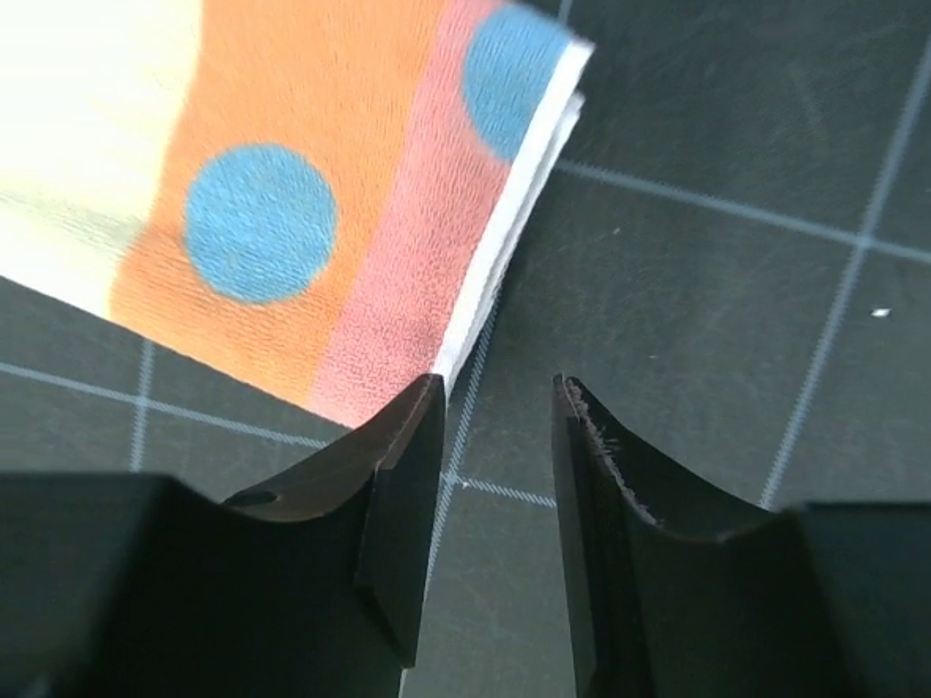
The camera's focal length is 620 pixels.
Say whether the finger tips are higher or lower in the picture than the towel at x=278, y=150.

Lower.

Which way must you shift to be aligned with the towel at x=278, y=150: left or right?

left

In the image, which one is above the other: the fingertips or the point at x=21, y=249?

The point at x=21, y=249.

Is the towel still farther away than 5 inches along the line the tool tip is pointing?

No.

